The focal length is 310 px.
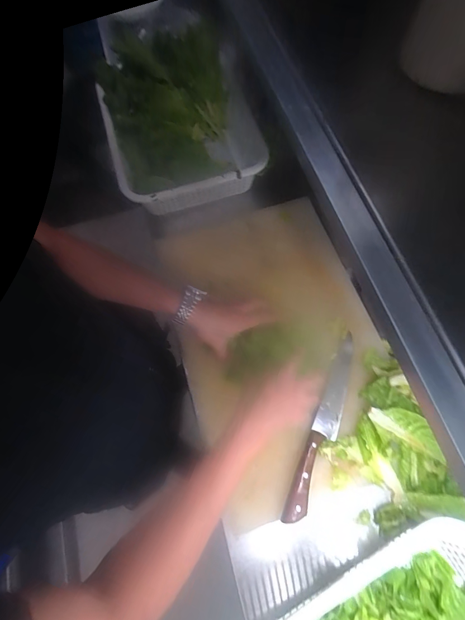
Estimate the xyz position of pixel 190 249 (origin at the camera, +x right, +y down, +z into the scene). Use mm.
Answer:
(-90, -129, 670)

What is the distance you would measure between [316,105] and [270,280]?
0.395 metres

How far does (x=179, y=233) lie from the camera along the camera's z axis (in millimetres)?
689

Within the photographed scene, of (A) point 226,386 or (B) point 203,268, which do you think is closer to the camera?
(A) point 226,386

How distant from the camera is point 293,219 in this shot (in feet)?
2.199

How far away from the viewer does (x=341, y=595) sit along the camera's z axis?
391 mm

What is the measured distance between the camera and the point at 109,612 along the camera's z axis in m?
0.278

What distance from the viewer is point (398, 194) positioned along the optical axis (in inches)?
16.80

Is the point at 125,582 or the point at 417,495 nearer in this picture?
the point at 125,582

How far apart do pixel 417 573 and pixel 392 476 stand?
0.409 ft

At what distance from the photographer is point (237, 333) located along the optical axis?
1.757 feet

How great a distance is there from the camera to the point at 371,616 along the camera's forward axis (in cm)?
41.5

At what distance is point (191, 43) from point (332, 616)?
106.9 cm

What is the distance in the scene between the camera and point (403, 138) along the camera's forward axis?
1.075 ft

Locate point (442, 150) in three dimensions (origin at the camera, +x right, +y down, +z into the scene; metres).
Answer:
(0.228, -0.173, 0.341)

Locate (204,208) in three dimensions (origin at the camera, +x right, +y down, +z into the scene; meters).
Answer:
(-0.062, -0.228, 0.703)

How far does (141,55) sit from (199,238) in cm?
37.9

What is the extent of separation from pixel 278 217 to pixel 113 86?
0.446 metres

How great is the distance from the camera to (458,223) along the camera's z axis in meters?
0.439

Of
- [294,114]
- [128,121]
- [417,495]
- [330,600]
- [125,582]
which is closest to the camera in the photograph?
[294,114]

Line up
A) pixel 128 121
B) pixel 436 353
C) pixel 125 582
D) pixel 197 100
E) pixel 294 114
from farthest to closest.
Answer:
pixel 197 100 → pixel 128 121 → pixel 125 582 → pixel 294 114 → pixel 436 353

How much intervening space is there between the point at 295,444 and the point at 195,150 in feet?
2.150
